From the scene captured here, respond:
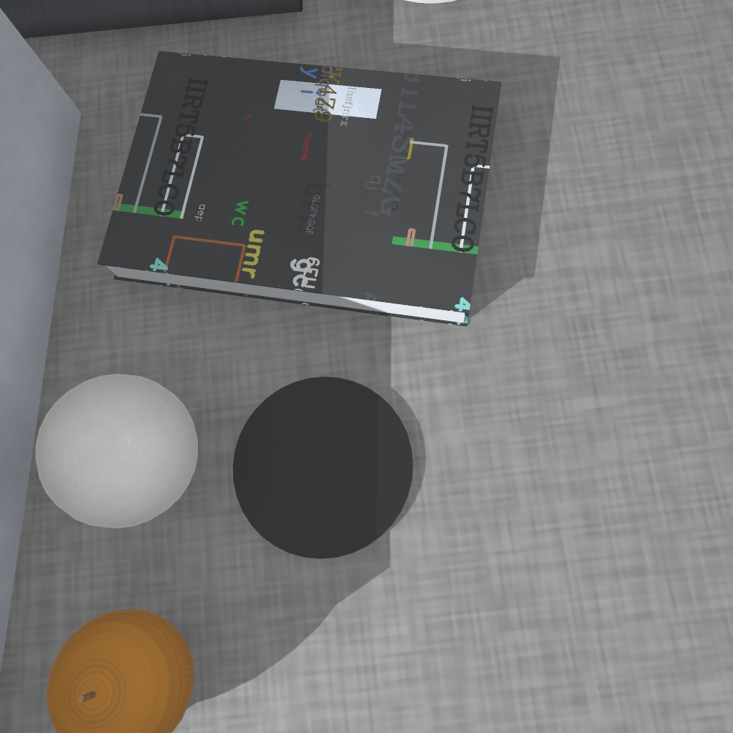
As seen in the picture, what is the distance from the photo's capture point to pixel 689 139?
0.392 meters

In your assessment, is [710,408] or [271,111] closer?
[710,408]

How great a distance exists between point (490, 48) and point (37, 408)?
1.096 ft

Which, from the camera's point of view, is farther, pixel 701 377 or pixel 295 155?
pixel 295 155

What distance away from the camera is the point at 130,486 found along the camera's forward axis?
0.992ft

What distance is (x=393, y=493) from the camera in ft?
1.145

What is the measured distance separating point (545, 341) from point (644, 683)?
169 mm

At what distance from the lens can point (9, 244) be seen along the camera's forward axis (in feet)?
1.166

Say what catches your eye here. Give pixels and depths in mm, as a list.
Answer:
- coaster (322, 468): 355 mm
- book (307, 185): 379 mm

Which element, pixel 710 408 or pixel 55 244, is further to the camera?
pixel 55 244

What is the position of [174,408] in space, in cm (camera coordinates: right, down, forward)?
(-8.9, 2.0, 32.4)

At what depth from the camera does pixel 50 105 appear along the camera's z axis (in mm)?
395

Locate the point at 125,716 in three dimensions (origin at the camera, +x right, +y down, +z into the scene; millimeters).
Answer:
(-98, 143, 284)

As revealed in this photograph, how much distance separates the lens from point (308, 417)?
1.191 ft

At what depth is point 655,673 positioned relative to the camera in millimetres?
321

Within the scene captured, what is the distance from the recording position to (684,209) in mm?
381

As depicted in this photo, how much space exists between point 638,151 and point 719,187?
0.048 meters

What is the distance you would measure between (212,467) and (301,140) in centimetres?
18.5
